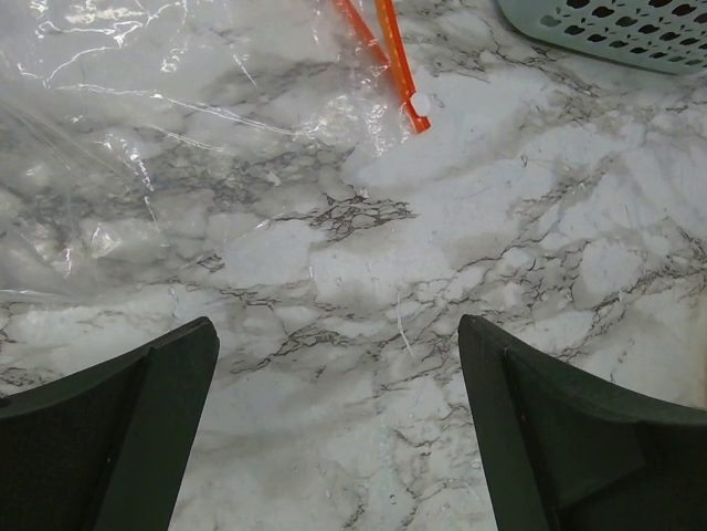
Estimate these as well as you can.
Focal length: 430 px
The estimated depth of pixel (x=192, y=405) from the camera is 0.125 metres.
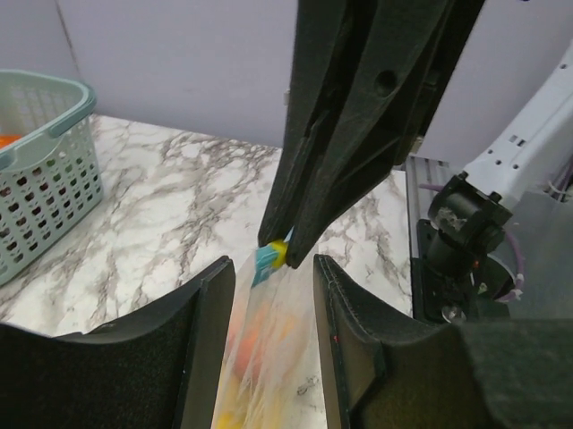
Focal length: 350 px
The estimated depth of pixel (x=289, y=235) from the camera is 0.152 metres.
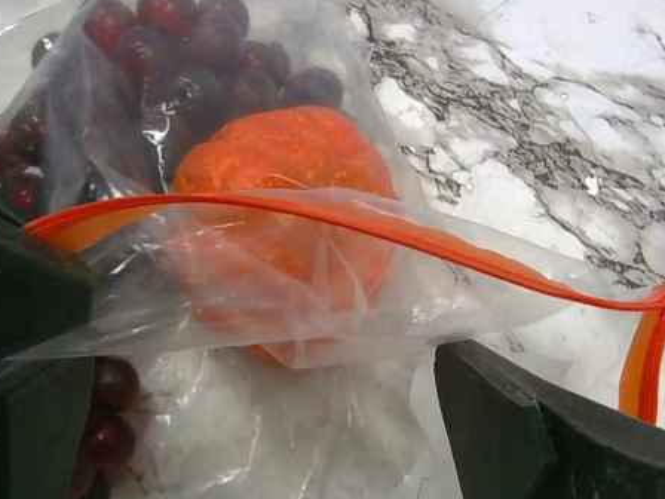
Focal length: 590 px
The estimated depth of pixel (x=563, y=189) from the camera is 0.245 metres.
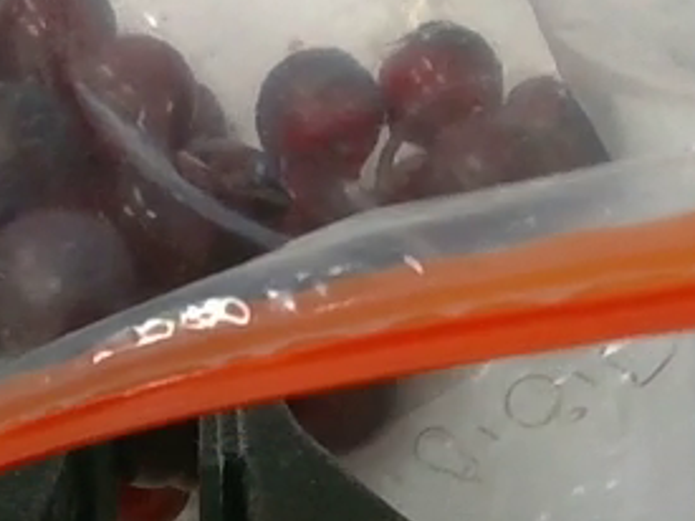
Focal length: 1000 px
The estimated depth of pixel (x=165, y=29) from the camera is 0.215 metres.
